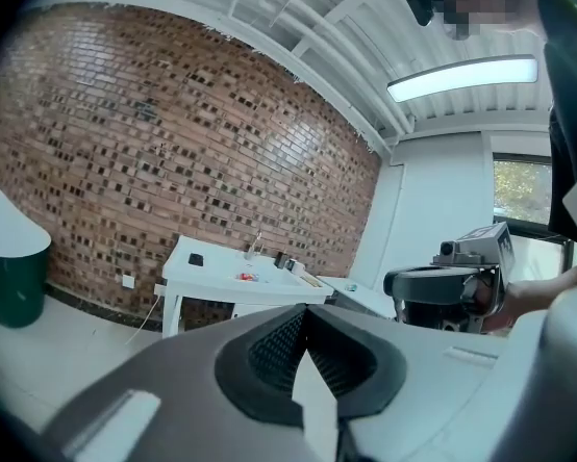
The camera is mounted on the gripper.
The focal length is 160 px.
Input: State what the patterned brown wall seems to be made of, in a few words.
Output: Brick or brick-like tiles
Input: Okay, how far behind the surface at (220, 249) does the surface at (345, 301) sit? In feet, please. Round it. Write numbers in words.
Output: Two feet
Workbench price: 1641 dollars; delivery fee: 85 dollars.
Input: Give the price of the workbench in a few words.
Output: 1641 dollars
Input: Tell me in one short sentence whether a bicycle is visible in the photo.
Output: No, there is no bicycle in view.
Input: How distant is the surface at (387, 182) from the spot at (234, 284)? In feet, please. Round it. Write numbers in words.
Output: Seven feet
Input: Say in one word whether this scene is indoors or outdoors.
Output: Indoors
